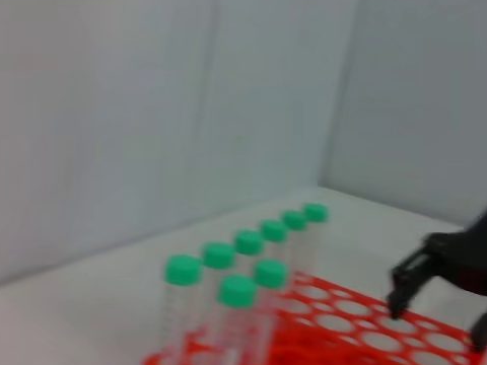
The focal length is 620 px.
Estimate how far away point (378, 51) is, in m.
0.964
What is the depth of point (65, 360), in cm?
44.3
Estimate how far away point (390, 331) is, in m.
0.456
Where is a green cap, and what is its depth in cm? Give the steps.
Position in the image: (237, 292)
Edge pixels: (221, 288), (256, 294)
Span in the image = √((256 - 221)² + (294 - 288)²) = 36 px
Actual span ≈ 1.9 cm
Depth = focal length · actual span / span in the image = 620 · 1.9 / 36 = 32.7 cm
